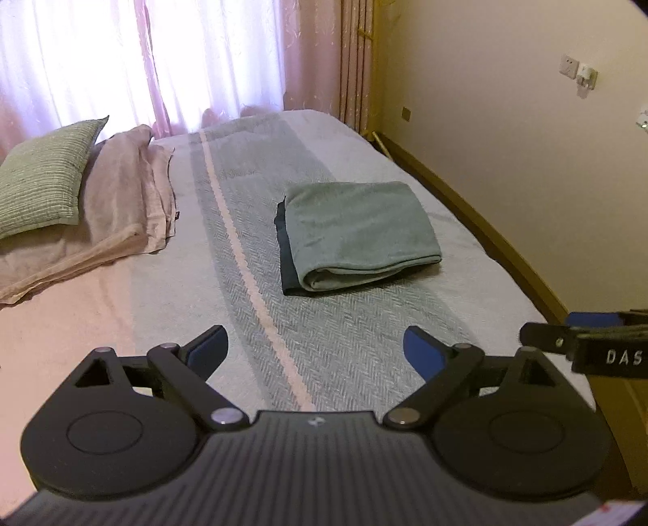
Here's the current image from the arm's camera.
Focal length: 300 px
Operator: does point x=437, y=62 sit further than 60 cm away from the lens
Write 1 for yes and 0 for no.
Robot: 1
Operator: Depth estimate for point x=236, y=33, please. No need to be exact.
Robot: approx. 131 cm
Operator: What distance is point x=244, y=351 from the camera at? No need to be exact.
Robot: approx. 50 cm
